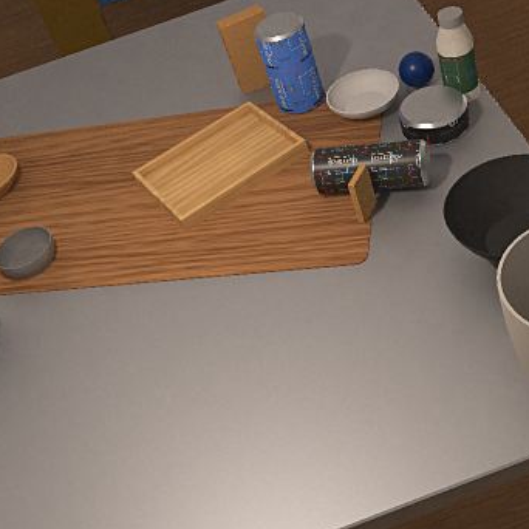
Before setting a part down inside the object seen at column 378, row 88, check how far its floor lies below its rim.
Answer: 2 cm
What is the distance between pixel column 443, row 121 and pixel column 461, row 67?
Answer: 8 cm
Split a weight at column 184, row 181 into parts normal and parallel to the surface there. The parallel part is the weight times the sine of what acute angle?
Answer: 0 deg
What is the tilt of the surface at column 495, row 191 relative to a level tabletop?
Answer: 53 deg
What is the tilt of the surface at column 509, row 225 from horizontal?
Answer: 1 deg
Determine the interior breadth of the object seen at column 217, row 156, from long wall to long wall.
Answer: 13 cm
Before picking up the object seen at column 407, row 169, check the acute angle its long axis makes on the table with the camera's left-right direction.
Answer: 12 deg
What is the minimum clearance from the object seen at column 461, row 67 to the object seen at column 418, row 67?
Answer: 2 cm
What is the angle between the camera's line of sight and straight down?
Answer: 47 deg
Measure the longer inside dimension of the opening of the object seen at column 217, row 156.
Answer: 17 cm
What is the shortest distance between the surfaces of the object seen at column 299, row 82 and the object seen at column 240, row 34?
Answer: 4 cm
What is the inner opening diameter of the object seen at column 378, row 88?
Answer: 9 cm
